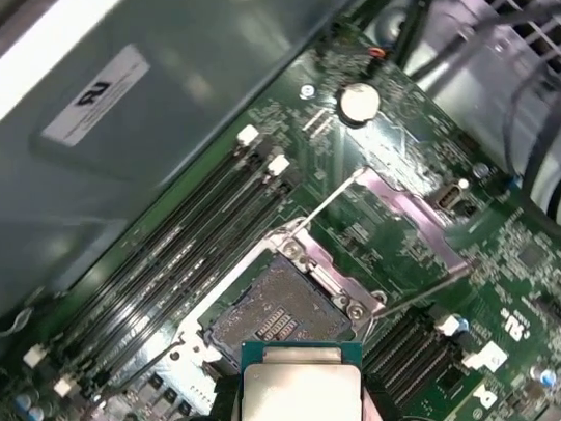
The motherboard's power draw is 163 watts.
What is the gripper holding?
It seems to be holding a square part with a silver metal top and a green edge, likely a processor.

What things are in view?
A green motherboard with an open CPU socket, memory slots, a coin cell battery, cables, a grey metal case and a silver-topped square part.

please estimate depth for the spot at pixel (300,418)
15 cm.

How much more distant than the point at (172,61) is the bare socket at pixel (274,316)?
9 cm.

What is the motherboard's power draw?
The motherboard's power draw is 163 watts.

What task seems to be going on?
Installing a CPU in a motherboard

